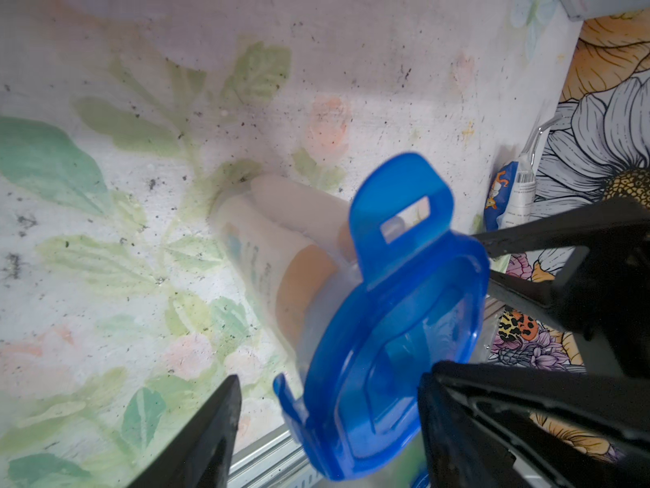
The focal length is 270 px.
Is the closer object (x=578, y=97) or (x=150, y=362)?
(x=150, y=362)

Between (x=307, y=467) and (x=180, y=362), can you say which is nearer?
(x=180, y=362)

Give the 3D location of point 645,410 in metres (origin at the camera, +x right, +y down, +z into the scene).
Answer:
(0.077, 0.037, 0.064)

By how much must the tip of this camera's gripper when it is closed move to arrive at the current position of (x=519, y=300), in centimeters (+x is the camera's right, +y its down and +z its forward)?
(9.8, -2.1, 4.2)

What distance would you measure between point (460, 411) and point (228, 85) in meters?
0.185

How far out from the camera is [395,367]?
8.8 cm

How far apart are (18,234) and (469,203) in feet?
1.387

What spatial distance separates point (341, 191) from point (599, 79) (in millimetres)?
519

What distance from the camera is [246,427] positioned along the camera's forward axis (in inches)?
10.51

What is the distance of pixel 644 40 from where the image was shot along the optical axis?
14.95 inches

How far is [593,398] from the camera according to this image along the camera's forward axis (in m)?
0.070

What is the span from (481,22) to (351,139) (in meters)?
0.192

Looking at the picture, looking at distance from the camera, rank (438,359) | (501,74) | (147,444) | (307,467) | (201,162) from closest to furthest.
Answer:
(438,359) → (201,162) → (147,444) → (501,74) → (307,467)

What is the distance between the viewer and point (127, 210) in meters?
0.157

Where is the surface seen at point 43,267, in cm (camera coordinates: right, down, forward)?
(-14.4, 1.1, 14.5)

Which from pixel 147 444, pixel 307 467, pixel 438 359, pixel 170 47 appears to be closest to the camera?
pixel 438 359

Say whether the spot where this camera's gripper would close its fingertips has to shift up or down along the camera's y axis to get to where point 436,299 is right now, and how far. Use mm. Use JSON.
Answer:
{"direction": "up", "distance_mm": 31}

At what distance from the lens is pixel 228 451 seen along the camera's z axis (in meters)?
0.087

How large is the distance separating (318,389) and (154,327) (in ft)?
0.513

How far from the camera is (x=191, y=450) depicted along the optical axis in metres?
0.066

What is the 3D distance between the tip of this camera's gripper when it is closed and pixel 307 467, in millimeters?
335

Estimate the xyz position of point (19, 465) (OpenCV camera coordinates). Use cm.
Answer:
(-18.0, 12.2, 17.0)

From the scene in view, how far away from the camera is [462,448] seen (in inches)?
2.61

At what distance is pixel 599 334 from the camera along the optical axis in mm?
130

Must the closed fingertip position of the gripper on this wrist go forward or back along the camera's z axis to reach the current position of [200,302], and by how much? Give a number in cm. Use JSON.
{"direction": "forward", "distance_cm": 10.3}

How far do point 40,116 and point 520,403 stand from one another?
21.6cm
